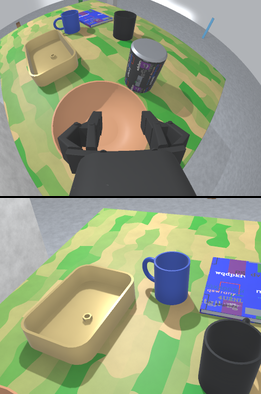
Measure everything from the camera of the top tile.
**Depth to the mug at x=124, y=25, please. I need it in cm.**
34.4 cm

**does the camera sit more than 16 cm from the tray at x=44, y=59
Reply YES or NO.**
YES

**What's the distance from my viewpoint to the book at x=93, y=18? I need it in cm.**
45.1 cm

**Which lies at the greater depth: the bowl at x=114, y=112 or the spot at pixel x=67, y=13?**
the spot at pixel x=67, y=13

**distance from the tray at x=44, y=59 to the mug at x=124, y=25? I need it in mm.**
277 mm

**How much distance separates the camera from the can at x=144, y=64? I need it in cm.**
21.3 cm

